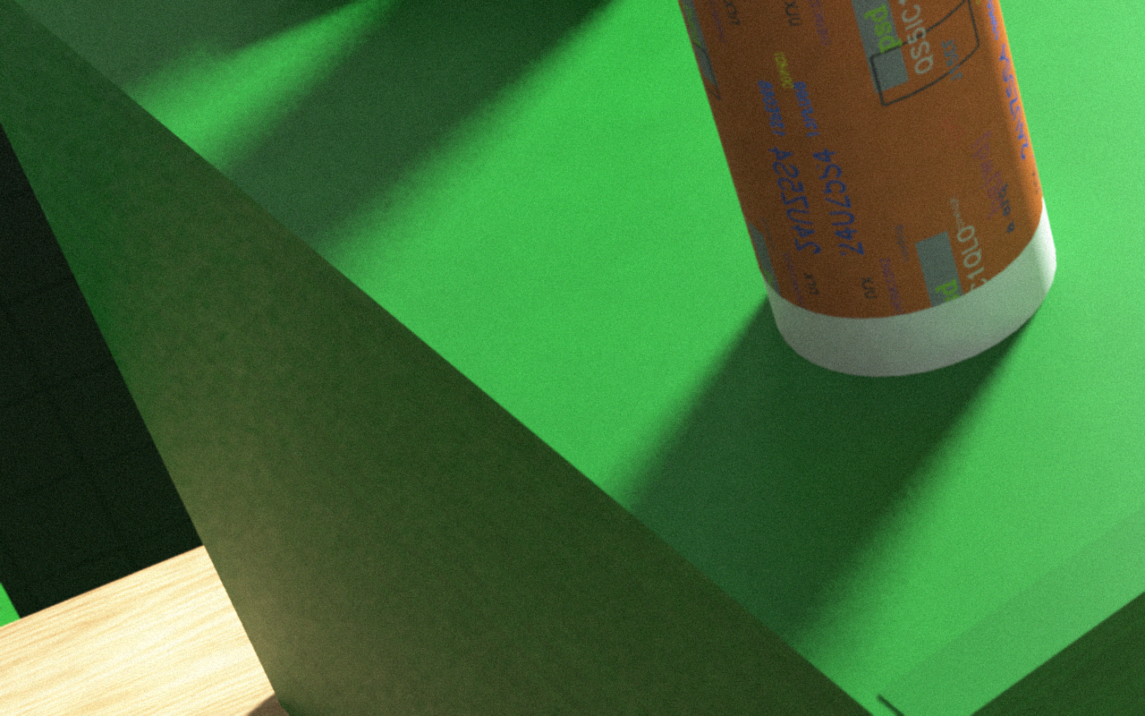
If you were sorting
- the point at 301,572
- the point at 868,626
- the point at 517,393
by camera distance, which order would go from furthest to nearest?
the point at 301,572
the point at 517,393
the point at 868,626

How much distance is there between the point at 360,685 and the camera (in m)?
0.931

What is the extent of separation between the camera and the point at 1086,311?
1.943 feet

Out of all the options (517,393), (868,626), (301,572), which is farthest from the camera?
(301,572)

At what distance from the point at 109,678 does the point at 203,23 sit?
41.4 centimetres

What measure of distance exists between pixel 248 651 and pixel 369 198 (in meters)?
0.455

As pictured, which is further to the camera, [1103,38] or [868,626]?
[1103,38]

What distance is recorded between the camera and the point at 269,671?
1.070 meters

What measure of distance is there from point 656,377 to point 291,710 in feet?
1.613

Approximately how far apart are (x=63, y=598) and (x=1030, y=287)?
1087mm

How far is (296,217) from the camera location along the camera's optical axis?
0.696m

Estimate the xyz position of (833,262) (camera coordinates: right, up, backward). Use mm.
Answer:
(50, 18, -578)

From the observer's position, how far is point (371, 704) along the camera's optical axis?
934 mm

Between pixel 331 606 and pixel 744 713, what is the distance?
1.074 feet

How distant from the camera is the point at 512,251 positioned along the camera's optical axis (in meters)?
0.662

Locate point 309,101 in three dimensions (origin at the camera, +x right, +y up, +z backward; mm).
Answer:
(-64, 62, -734)

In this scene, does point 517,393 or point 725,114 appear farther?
point 517,393

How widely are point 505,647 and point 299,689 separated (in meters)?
0.313

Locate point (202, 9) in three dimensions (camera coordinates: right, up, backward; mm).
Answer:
(-96, 90, -784)

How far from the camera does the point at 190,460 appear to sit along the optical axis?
973mm

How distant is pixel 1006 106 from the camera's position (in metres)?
0.573

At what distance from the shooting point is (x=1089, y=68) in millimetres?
655

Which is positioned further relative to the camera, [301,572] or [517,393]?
[301,572]
